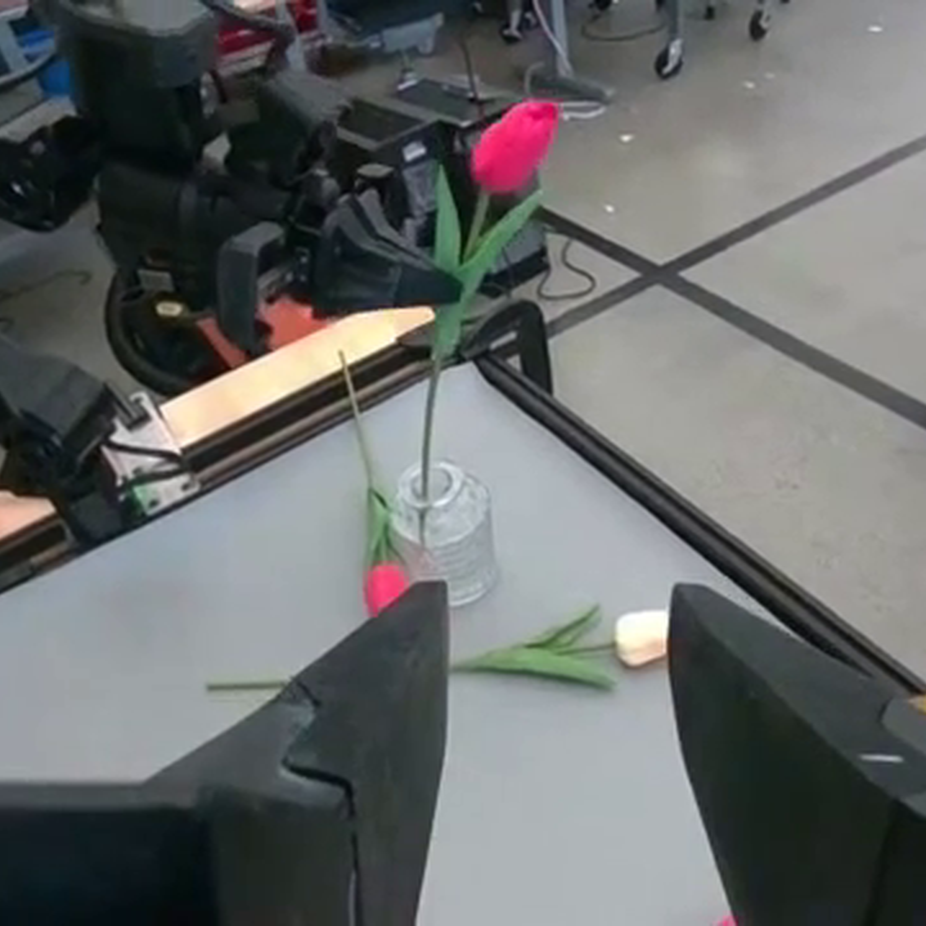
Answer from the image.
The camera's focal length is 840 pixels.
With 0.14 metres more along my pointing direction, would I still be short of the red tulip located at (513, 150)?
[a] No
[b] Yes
b
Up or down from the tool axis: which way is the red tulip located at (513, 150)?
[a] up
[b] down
a
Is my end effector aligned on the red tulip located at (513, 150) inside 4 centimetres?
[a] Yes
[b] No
b
